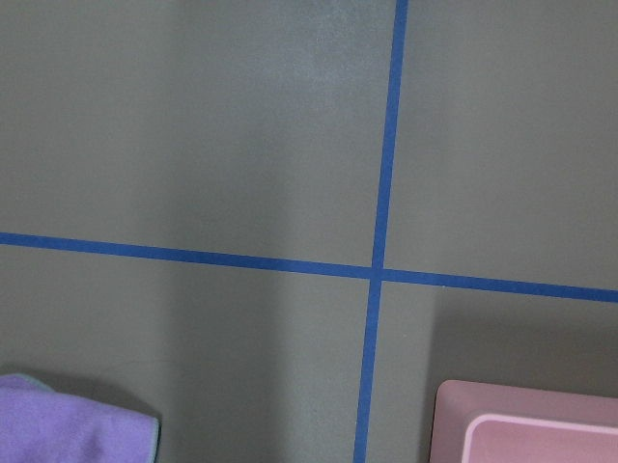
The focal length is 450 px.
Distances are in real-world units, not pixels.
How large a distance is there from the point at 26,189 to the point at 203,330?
197 millimetres

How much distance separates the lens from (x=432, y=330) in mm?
375

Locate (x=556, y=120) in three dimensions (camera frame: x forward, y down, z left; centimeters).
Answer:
(37.8, -9.3, -20.9)

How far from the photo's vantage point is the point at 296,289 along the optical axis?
1.243ft

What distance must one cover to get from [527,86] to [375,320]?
0.781 ft

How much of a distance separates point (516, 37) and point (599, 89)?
8.3cm

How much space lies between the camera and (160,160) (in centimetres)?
38.6

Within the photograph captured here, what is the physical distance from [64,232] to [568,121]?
44.2 centimetres

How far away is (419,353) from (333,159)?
0.587ft

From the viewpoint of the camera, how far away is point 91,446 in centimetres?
35.4

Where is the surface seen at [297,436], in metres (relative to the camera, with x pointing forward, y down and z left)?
(0.374, 0.173, 0.010)

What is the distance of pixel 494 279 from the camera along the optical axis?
37.5 centimetres

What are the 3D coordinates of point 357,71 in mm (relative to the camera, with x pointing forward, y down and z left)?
(384, -136, -41)

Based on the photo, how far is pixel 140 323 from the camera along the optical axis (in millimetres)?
382

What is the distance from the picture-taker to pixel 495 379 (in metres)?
0.37

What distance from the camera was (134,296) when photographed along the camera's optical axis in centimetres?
38.2

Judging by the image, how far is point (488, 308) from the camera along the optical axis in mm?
374

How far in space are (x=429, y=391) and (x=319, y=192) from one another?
0.19 meters
